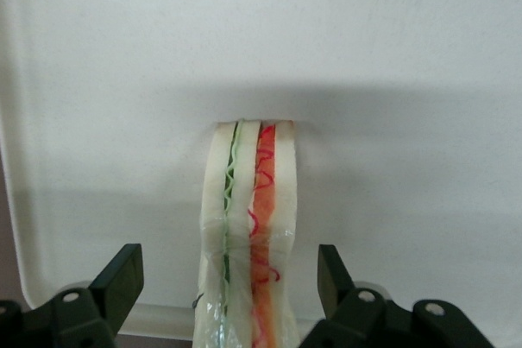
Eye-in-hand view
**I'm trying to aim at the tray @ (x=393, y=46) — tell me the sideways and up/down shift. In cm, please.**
Shift it 9.0 cm to the right and 10.3 cm up.

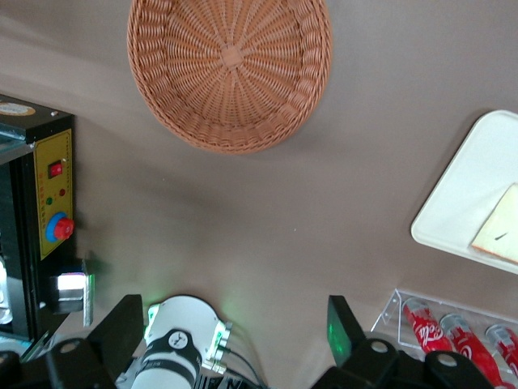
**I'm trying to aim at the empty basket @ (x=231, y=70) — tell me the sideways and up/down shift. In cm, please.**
Shift it 3.4 cm to the left and 19.9 cm up.

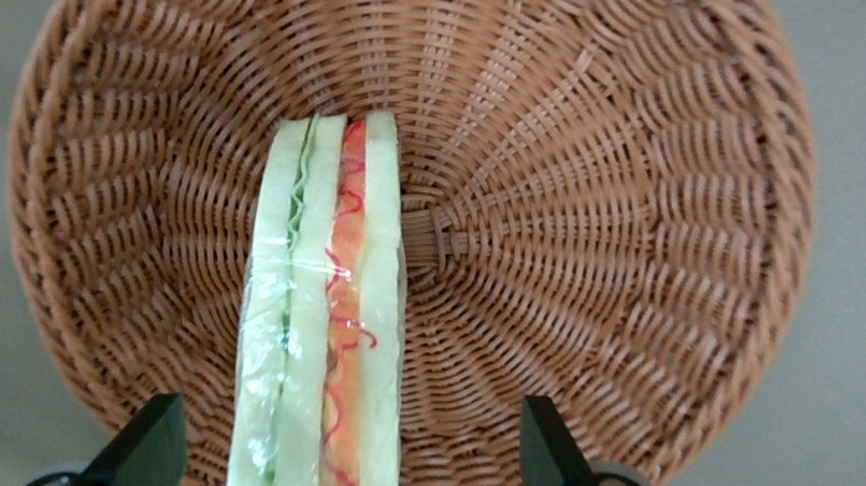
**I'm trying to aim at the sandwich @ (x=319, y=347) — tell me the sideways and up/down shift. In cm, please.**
Shift it 1.2 cm to the left and 1.2 cm up.

